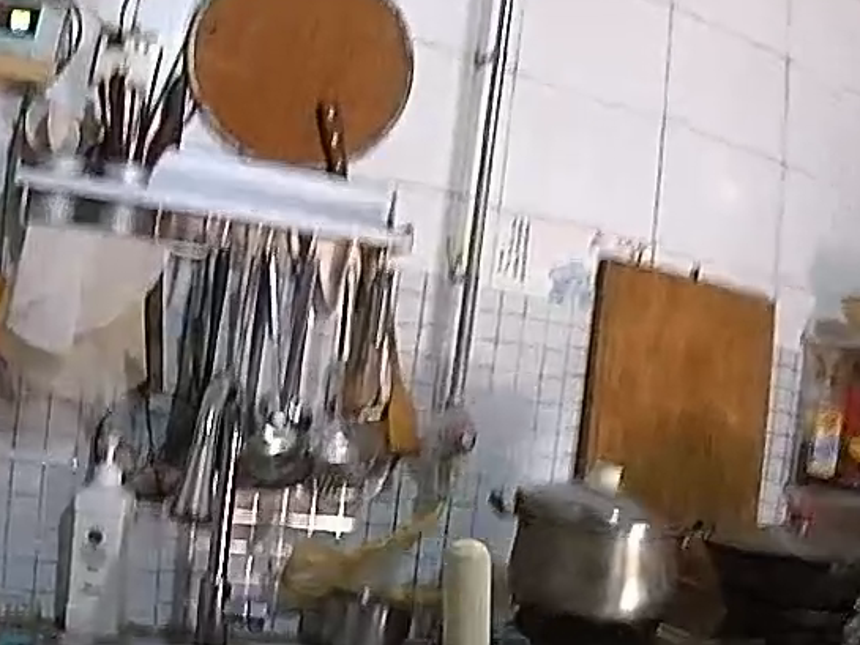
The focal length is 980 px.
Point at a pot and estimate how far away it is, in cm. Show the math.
Pixel: (589, 555)
Edge pixels: (513, 539), (683, 549)
Apparent size = sqrt((683 - 513)^2 + (549 - 539)^2) = 170 px
Actual size ≈ 23.4 cm
Distance = focal length * actual size / apparent size = 980 * 23.4 / 170 = 134.9 cm
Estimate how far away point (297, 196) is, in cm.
141.6
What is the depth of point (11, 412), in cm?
128.1
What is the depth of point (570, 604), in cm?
127.8
